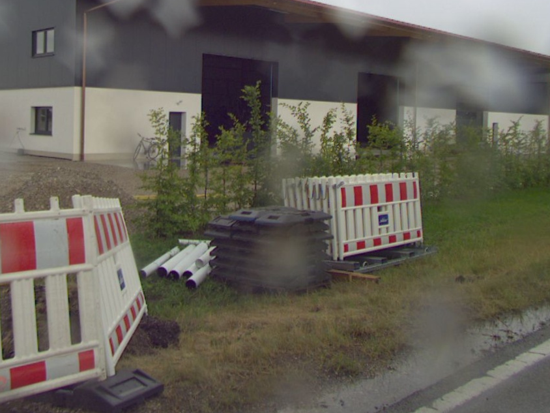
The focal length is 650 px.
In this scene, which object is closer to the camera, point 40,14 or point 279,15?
point 40,14

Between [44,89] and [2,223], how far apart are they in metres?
17.6

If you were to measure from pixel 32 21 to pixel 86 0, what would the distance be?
142 inches

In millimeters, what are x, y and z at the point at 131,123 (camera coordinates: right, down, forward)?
(-6405, -3525, 28364)

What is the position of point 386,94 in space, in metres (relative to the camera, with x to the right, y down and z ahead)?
(12.99, -12.88, 79.92)

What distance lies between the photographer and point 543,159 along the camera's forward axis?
19830mm

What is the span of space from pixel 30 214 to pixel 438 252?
7039 millimetres

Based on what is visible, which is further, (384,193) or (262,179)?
(262,179)

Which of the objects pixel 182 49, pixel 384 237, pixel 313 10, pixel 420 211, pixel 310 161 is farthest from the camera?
pixel 313 10

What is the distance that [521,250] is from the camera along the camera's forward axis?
9.37m

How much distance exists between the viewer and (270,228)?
7.43m

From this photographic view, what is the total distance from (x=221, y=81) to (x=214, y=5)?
1268 inches

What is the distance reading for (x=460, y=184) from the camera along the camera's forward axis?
52.5ft

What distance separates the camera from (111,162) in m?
24.0

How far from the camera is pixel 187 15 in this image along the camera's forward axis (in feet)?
99.4

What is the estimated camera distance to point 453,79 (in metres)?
52.0

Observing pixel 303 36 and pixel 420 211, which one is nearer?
pixel 420 211

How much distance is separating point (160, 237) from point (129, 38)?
2089 centimetres

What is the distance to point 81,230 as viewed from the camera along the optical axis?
37.0 feet

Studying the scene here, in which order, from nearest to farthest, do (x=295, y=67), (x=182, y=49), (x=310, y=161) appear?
(x=310, y=161) → (x=182, y=49) → (x=295, y=67)

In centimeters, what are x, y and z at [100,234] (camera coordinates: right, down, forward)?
(-307, 50, 1122)

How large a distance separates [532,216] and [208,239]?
7041 mm

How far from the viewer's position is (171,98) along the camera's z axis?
1183 inches
